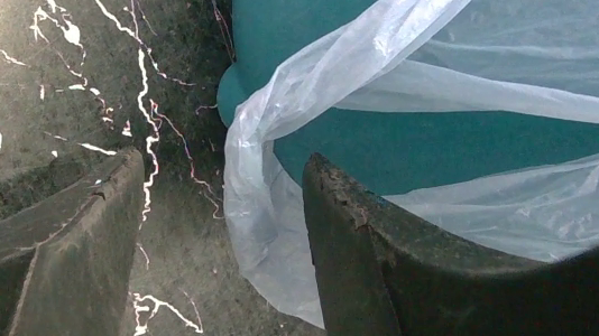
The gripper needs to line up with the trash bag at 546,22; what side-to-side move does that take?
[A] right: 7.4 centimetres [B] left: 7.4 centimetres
[A]
